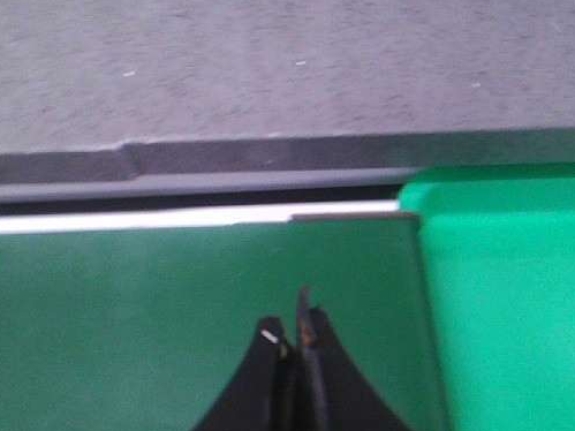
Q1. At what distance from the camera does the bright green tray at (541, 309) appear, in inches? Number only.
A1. 15.0

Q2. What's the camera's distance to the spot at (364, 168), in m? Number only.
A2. 0.377

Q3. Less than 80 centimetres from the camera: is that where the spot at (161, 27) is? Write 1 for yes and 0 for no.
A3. 1

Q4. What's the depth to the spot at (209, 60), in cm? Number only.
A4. 38.4

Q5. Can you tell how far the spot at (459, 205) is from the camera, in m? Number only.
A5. 0.411

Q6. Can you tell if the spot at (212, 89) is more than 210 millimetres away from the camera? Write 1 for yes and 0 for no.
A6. 1

